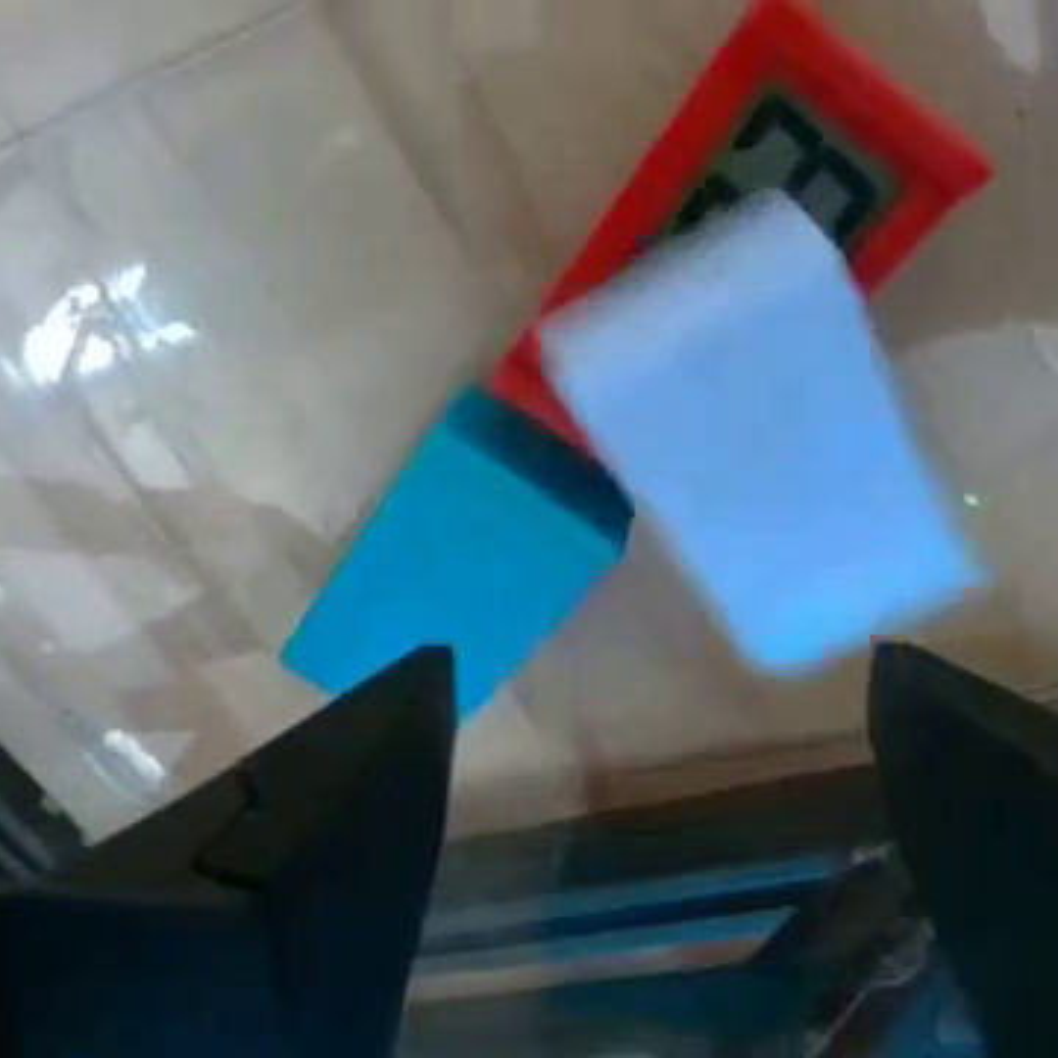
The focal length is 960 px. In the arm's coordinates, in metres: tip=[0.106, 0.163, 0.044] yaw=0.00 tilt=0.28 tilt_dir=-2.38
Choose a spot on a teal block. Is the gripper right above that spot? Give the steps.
Teal block: at (486, 548)
Going straight down, the gripper lands at: (696, 581)
Offset right in the image ≈ -0.034 m
Offset up in the image ≈ -0.009 m (as if seen from straight overhead; perspective puts the point's pixel above the landing spot)
Image right, in the arm's axes = (cos(yaw), sin(yaw)) = (cos(0.00), sin(0.00)) = (1.000, 0.000)
Image up, in the arm's axes = (-sin(yaw), cos(yaw)) = (0.000, 1.000)
Move = offset right × image right + offset up × image up = -0.034 × (1.000, 0.000) + (-0.009) × (0.000, 1.000) = (-0.034, -0.009) m
Goal = tip + move = (0.106, 0.163) + (-0.034, -0.009) = (0.072, 0.154) m
Distance to move = √((-0.034)² + (-0.009)²) = 0.035 m
Lined up (within 0.02 m)? 0.035 ≥ 0.02, so no
